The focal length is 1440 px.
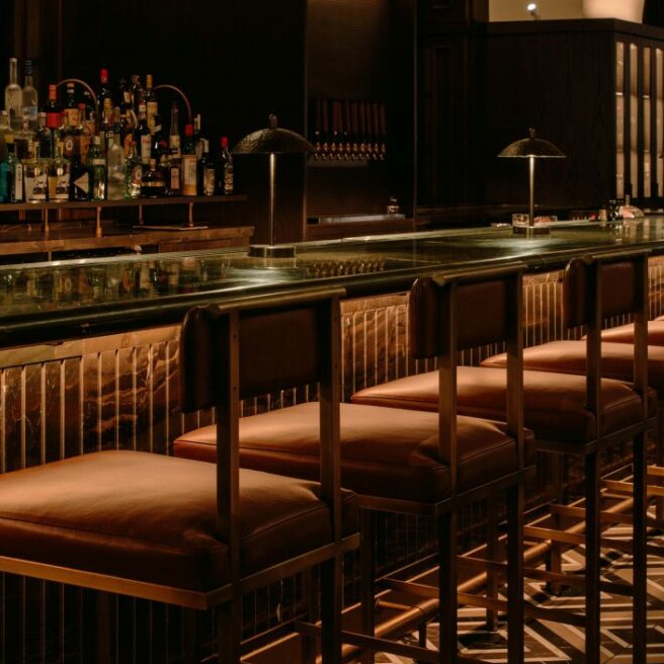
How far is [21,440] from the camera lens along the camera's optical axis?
10.1 ft

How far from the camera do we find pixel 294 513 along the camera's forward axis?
7.81ft

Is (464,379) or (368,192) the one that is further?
(368,192)

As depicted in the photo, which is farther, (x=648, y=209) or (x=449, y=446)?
(x=648, y=209)

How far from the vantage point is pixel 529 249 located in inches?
168

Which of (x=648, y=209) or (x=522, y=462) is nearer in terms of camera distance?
(x=522, y=462)

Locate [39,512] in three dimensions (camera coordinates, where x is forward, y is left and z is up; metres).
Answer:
(2.34, 0.47, -0.29)

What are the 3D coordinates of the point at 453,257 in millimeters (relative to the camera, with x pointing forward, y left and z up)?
(3967, -338, 206)

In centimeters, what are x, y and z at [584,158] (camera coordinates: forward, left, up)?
(1018, -180, 124)

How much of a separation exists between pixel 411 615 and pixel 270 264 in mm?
1052

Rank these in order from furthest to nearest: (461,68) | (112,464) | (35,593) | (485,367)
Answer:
(461,68), (485,367), (35,593), (112,464)

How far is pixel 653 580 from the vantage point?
4910 mm

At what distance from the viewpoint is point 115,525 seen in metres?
2.27

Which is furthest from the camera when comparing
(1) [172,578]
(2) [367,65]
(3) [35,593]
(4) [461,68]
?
(4) [461,68]

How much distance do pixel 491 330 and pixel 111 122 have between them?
12.0 ft

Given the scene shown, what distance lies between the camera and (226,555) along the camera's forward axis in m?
2.23

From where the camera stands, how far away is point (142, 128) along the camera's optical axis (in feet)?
21.9

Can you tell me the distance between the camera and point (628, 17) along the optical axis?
35.7 feet

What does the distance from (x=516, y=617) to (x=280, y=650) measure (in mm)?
975

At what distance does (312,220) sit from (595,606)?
13.5ft

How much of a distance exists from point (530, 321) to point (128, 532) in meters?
3.25

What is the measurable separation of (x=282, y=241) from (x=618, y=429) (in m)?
3.79

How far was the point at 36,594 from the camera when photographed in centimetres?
315
